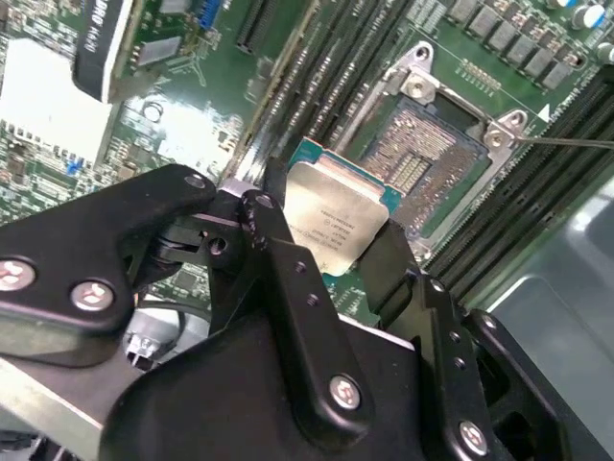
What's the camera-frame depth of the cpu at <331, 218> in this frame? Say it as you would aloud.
Fifteen centimetres.
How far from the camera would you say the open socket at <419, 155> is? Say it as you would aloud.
Nineteen centimetres.
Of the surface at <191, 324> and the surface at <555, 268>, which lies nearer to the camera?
The surface at <555, 268>.
